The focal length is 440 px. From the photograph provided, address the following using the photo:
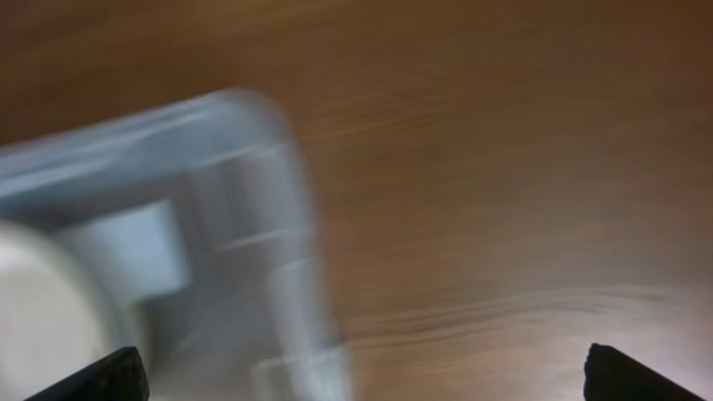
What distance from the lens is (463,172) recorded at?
13.22 inches

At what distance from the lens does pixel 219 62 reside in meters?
0.342

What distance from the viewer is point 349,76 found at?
1.102ft

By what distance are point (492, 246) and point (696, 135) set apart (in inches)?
6.61

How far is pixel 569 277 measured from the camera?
33.9cm

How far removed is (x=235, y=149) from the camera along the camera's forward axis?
0.347m

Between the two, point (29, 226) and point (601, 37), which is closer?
point (601, 37)

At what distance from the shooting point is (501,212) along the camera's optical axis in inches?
13.27

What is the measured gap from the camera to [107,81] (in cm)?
34.9

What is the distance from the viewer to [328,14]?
1.091 ft

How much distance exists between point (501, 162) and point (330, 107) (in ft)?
0.450

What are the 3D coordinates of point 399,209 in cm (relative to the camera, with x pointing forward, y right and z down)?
(34.2, 3.3, 0.8)

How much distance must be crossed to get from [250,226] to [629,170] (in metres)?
0.294

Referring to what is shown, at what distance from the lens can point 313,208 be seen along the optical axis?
1.139ft

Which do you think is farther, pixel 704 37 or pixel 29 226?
pixel 29 226

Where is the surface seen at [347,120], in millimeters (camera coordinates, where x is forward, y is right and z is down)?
(339, -7, -61)

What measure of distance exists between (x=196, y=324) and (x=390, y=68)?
0.857 feet

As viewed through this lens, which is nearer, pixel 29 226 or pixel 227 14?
pixel 227 14

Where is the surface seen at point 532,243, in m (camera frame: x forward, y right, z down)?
(0.338, 0.136, 0.034)

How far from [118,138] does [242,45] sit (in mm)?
126

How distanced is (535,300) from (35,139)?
0.424 meters
